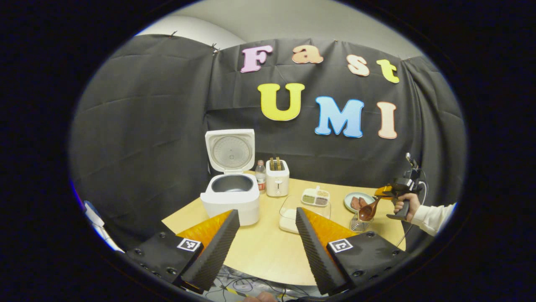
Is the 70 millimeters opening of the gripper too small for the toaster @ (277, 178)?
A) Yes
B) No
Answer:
A) Yes
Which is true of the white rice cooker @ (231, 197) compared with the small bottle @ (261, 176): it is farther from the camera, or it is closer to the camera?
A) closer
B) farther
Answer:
A) closer
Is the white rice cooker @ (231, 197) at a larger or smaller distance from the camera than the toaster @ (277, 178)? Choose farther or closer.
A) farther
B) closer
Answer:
B) closer
